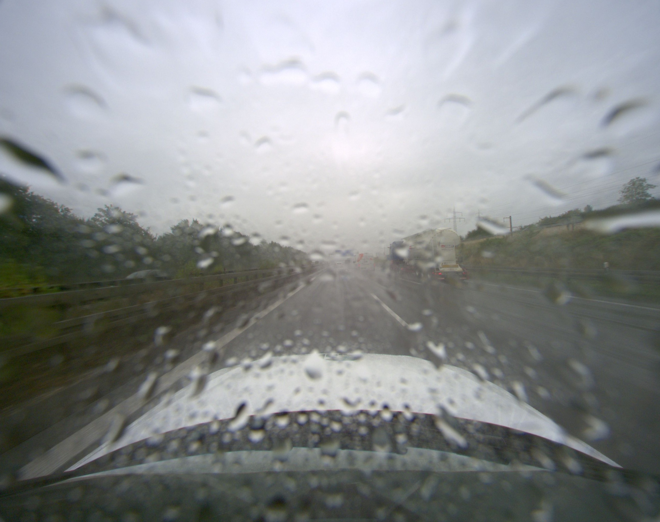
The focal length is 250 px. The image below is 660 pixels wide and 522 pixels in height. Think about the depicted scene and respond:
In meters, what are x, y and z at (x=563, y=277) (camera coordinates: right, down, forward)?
(12.51, 0.96, 13.47)

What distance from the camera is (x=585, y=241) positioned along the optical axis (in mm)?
17933

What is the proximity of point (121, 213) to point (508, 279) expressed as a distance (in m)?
46.0

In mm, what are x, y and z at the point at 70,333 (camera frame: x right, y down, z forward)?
(-3966, 1094, 3702)

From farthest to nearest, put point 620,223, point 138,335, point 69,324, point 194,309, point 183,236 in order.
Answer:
1. point 183,236
2. point 620,223
3. point 194,309
4. point 138,335
5. point 69,324

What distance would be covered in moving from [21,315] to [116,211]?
4068 cm

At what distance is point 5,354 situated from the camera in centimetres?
294

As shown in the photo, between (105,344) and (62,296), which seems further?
(105,344)

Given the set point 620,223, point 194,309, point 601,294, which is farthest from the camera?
point 620,223

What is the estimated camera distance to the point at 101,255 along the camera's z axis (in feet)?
95.6

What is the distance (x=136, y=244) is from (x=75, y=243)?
7102 mm

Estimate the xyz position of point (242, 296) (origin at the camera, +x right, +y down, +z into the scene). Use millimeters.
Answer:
(-3894, 1556, 10464)

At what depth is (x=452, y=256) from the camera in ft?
53.0

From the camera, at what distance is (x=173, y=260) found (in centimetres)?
4378

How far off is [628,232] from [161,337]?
2505 cm

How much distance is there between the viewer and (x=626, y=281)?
1077 cm

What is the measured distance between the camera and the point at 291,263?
1005 inches

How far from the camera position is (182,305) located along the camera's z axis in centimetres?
624

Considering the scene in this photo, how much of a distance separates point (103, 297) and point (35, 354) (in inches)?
53.7

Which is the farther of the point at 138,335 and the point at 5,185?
the point at 5,185

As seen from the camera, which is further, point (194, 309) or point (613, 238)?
point (613, 238)

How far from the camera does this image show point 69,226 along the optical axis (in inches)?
1068

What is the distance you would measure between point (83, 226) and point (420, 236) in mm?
36710
